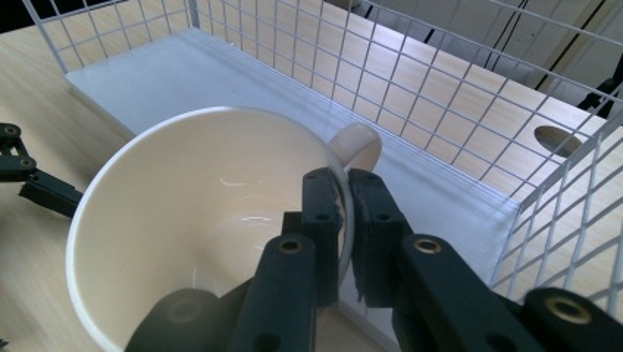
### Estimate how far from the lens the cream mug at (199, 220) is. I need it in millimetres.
About 172mm

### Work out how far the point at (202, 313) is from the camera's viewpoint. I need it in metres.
About 0.056m

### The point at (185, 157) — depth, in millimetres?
About 151mm

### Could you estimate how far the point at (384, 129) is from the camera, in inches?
About 11.6in

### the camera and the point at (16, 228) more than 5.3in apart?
Yes

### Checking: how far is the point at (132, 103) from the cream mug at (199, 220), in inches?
About 6.9in

